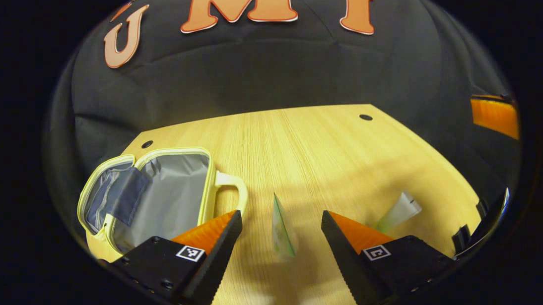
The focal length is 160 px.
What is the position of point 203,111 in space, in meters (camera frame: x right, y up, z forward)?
(-0.258, 0.174, 0.544)

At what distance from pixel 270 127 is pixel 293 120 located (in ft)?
0.284

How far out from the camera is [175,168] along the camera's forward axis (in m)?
0.350

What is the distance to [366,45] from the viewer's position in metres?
0.413

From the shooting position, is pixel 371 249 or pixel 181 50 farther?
pixel 181 50

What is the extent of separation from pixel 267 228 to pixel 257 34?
0.593m

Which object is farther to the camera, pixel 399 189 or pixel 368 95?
pixel 368 95

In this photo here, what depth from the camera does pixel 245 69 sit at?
0.461m

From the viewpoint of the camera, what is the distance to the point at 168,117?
20.66 inches

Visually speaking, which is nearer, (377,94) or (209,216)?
(209,216)

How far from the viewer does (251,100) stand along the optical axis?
0.548 metres

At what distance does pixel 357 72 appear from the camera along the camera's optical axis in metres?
0.495

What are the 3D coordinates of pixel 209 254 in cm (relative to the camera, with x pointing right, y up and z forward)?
(-3.9, -7.1, 7.2)

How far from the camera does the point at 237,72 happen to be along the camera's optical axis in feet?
1.520

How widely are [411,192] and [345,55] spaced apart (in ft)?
1.845

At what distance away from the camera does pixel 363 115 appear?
0.531 meters

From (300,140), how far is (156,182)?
1.354 ft
